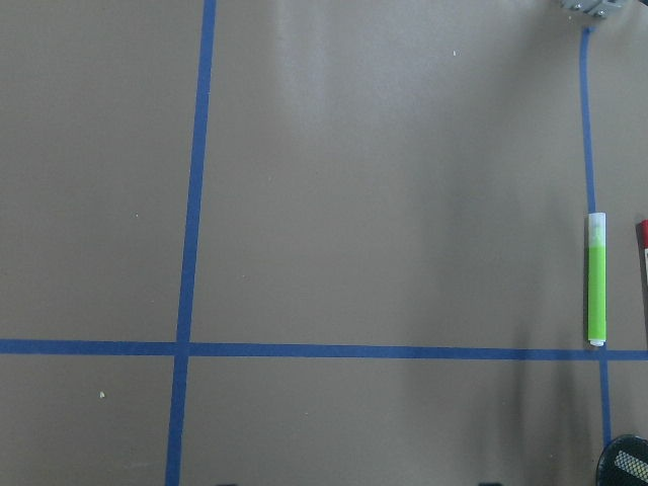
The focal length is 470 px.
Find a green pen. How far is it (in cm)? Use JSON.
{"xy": [597, 334], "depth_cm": 45.9}
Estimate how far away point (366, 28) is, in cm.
44.6
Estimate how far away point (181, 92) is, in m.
0.387
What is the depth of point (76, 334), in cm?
34.0
